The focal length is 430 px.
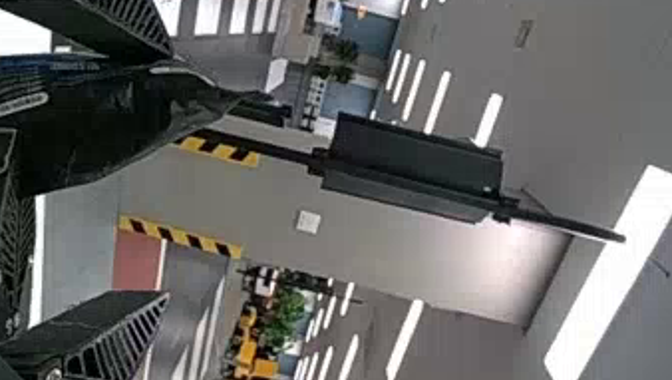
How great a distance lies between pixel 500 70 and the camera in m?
4.293

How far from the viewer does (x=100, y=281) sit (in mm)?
2636

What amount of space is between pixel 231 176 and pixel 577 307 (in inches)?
80.00

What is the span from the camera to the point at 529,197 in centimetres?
307.4

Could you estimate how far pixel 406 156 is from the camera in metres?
1.742

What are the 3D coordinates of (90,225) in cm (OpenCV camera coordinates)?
(-135.9, 19.8, 234.2)

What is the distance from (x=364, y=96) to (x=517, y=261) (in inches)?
289.48

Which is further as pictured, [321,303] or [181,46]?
[321,303]

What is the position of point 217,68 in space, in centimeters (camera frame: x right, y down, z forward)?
(-105.5, -108.2, 376.5)

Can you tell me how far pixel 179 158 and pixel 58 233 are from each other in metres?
0.711

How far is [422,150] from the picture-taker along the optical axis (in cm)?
175.0

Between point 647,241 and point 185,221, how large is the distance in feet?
7.911

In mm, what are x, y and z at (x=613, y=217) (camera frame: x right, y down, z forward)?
(1453, 145, 2286)

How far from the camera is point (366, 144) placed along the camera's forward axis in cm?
173.2

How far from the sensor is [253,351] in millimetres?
8128

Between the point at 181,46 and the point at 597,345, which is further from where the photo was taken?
the point at 181,46

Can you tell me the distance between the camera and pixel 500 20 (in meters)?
4.623

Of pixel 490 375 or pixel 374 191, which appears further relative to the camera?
pixel 490 375

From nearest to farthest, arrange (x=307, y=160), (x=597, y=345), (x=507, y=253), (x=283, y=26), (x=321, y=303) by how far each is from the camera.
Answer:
(x=307, y=160)
(x=597, y=345)
(x=507, y=253)
(x=283, y=26)
(x=321, y=303)

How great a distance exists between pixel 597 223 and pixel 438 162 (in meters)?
1.238

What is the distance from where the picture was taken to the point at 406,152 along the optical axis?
68.62 inches

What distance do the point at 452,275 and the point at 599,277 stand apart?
0.767m

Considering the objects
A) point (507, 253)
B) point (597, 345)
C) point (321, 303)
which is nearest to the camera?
point (597, 345)
